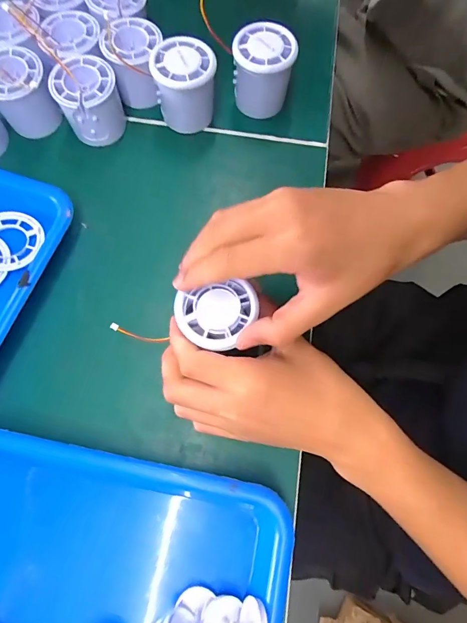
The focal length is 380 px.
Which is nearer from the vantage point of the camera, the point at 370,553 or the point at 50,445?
the point at 50,445

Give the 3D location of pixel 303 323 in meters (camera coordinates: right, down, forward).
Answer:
(0.044, 0.008, 0.239)

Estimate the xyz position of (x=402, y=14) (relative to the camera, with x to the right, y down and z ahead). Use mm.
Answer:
(245, -431, 555)

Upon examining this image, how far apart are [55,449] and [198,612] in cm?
14.6

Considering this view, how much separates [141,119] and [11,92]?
113mm

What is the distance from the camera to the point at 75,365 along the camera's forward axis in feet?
1.06

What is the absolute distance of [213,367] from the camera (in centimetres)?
24.8

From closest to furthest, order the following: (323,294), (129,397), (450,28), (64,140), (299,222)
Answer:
(299,222)
(323,294)
(129,397)
(64,140)
(450,28)

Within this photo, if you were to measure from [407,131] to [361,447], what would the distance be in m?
0.59

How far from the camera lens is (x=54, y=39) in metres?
0.34

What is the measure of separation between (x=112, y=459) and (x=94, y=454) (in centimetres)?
1.3

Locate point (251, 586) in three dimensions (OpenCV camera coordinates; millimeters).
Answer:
(12, 184, 256)

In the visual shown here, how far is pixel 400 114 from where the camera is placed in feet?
2.10

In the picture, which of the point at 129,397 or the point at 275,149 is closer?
the point at 129,397

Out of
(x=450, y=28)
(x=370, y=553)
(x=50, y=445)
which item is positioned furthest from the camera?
(x=450, y=28)

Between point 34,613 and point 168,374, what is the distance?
185 mm

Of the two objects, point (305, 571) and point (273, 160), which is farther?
point (305, 571)

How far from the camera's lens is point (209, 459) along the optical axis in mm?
292

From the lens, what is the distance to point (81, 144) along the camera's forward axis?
373 mm

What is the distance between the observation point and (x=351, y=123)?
64.4 cm

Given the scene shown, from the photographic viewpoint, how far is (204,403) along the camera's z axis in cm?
25.8

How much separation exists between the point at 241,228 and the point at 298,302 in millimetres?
58

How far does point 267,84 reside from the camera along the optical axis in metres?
0.35
